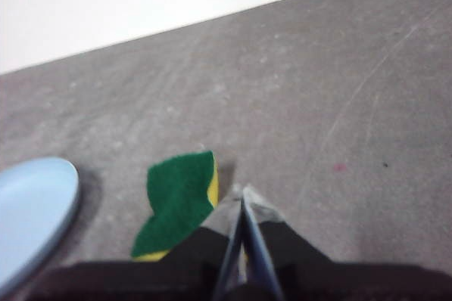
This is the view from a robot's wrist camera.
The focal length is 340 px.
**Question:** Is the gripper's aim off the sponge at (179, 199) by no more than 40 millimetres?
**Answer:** nope

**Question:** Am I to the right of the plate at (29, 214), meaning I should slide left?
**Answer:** yep

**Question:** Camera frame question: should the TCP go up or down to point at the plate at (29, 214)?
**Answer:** Needs to go down.

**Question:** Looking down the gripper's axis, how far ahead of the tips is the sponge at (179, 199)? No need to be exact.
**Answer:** Still 126 millimetres.

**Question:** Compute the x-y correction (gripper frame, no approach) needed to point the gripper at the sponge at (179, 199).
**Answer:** It's 52 millimetres to the left and 83 millimetres down in the gripper's frame.

